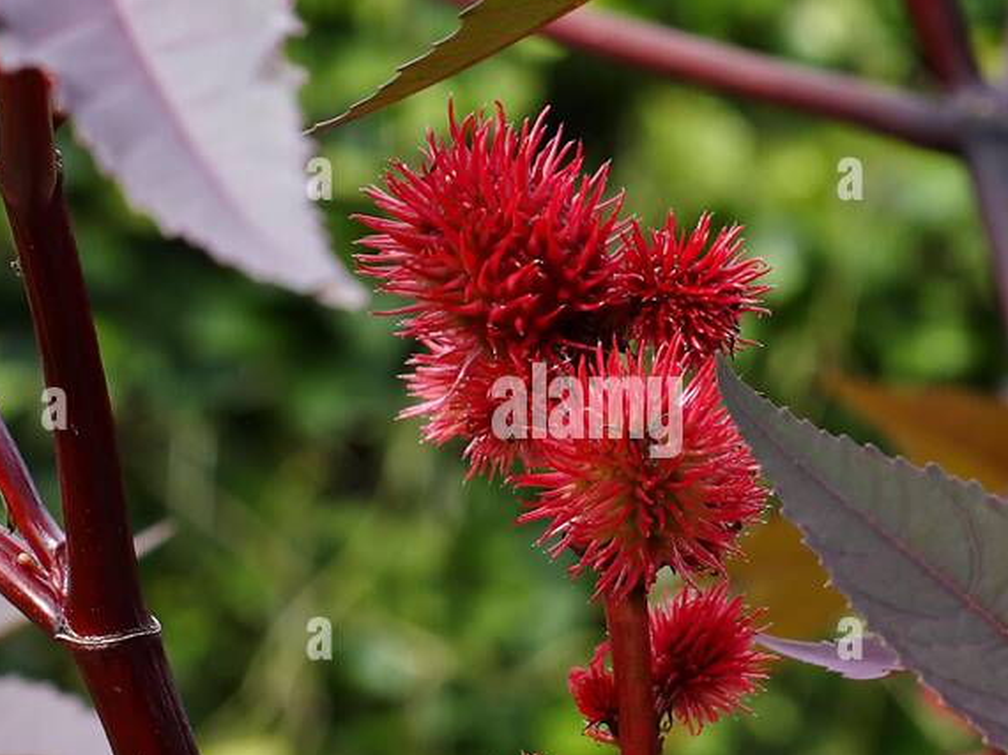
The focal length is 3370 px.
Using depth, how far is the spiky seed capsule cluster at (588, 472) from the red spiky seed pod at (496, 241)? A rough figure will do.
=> 3 centimeters
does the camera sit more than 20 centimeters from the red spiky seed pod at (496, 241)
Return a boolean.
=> True
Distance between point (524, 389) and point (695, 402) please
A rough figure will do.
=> 2 centimeters
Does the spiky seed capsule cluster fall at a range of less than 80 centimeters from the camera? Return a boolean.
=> True
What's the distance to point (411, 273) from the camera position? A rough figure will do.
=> 40 centimeters
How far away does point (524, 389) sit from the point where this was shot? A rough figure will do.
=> 39 centimeters
